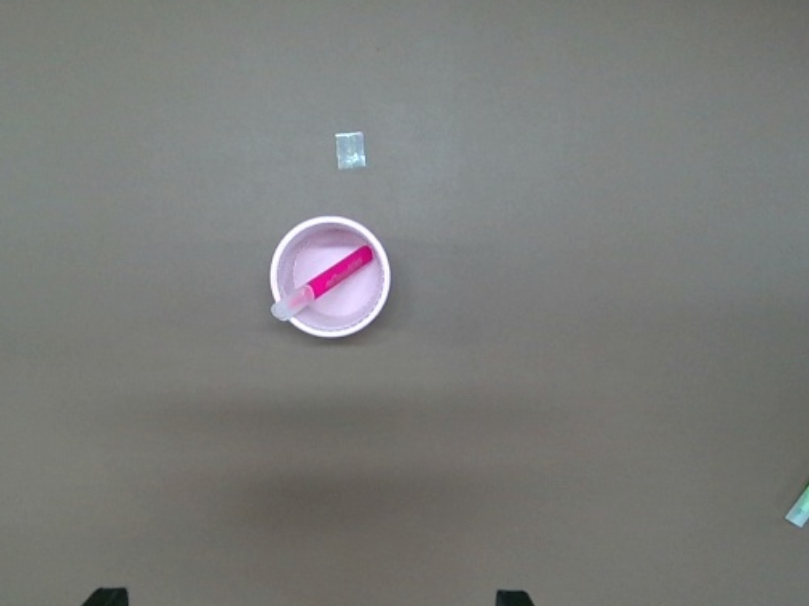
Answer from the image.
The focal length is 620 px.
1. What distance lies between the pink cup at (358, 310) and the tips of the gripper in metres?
Approx. 0.395 meters
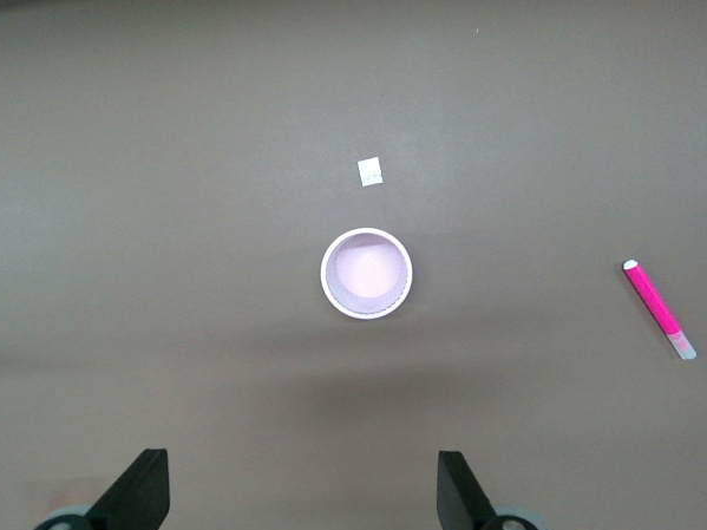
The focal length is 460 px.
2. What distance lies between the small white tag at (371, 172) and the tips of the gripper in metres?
Approx. 0.411 meters
